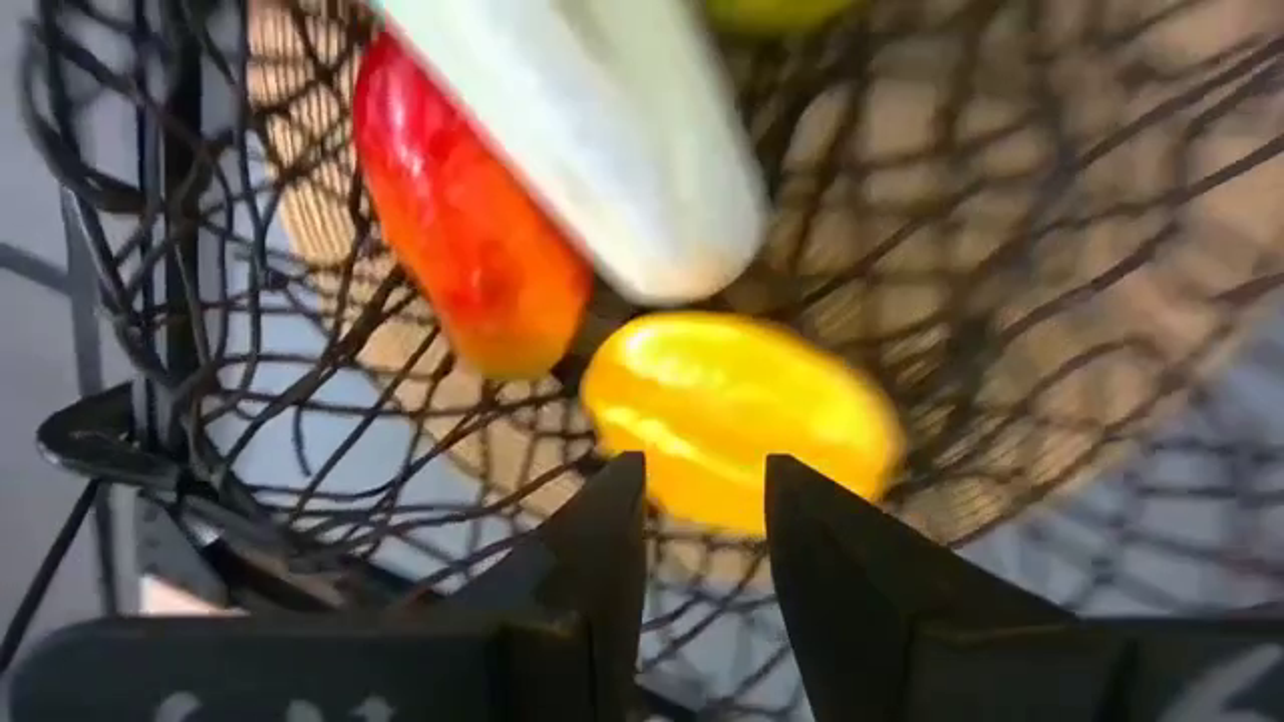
Depth of the red pepper from the viewer, in cm?
Roughly 19.0 cm.
What is the true length of the red pepper, not its size in pixels, in cm?
Roughly 9.5 cm.
